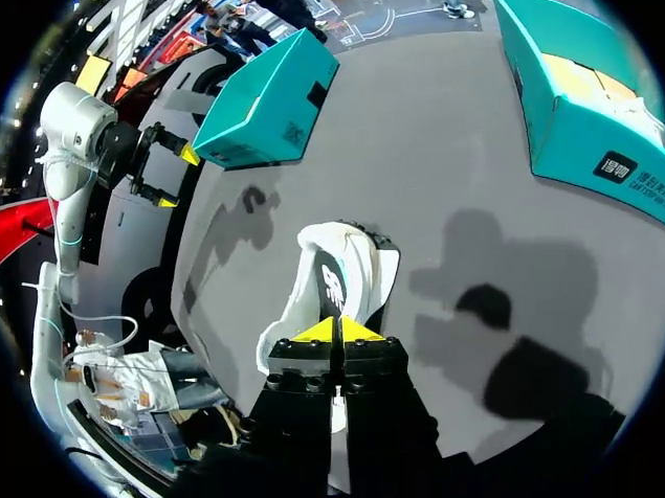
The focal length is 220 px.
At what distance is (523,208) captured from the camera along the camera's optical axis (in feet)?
0.612

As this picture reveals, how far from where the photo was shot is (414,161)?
0.279m

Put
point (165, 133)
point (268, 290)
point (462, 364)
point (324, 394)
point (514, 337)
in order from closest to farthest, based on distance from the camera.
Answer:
point (324, 394)
point (514, 337)
point (462, 364)
point (165, 133)
point (268, 290)

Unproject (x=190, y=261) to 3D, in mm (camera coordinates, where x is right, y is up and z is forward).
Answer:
(-507, -49, 675)

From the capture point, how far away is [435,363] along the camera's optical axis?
221mm

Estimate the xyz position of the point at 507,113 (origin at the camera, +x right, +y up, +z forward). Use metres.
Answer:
(0.250, 0.190, 0.197)

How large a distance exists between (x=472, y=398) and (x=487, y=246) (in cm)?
18.7

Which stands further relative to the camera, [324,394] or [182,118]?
[182,118]

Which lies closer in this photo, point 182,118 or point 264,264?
point 264,264

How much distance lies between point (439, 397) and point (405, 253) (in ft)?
0.635

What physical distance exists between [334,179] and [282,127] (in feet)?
0.469

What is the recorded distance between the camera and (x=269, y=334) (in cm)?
19.0

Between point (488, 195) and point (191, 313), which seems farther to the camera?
point (191, 313)

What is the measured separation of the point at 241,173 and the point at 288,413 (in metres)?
0.607

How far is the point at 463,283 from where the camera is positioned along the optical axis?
22.1 centimetres

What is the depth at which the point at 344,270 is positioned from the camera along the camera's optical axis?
0.212 meters

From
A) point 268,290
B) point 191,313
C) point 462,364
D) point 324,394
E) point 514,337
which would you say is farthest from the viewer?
point 191,313

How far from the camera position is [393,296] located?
0.269 meters

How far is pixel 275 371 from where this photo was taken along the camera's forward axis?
0.075 m

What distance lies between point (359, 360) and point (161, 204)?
39.8 cm

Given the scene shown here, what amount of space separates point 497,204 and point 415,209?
110mm

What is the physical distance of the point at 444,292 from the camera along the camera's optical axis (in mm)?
233

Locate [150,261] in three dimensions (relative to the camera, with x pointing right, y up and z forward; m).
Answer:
(-2.096, -0.170, 1.921)
